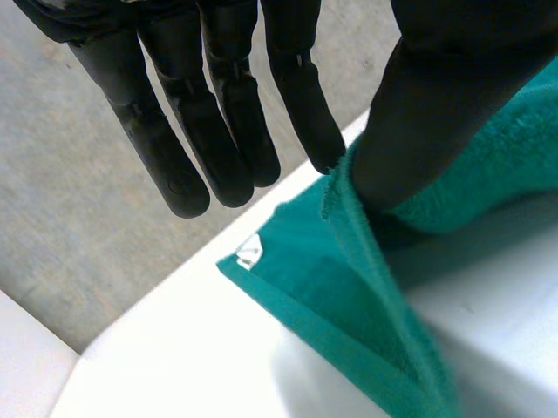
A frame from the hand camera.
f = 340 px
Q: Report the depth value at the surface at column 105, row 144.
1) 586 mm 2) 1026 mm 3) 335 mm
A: 1
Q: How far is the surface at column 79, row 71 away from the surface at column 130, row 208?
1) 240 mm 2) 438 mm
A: 1
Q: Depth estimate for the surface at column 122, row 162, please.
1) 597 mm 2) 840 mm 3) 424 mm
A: 1
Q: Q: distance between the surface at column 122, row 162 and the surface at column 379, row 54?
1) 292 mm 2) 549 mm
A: 2
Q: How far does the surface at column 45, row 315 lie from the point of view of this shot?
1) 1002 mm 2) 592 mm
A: 2
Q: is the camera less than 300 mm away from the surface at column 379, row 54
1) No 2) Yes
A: 1
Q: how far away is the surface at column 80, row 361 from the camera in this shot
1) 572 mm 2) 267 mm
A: 1
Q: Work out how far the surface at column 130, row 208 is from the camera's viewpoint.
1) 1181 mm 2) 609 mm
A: 2
